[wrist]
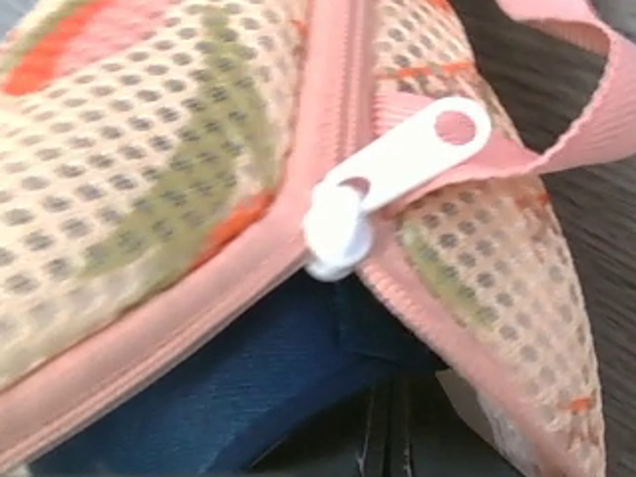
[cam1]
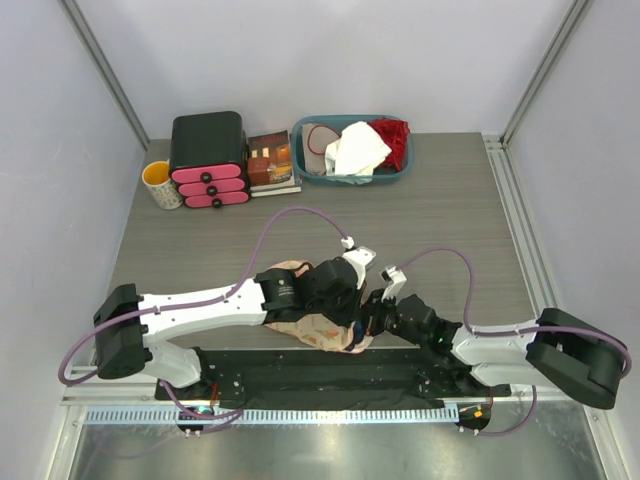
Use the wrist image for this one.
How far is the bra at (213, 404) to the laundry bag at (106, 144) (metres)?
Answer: 0.031
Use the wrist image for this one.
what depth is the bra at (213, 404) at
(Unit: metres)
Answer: 0.088
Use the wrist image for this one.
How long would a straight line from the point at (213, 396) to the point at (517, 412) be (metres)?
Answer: 0.036
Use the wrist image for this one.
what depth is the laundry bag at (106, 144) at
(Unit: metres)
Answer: 0.089
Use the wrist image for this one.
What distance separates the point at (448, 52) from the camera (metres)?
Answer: 0.120
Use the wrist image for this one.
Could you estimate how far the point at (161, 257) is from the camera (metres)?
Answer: 0.084
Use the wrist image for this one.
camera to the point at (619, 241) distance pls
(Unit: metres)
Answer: 0.165
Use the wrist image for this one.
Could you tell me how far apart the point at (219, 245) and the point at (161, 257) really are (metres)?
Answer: 0.006
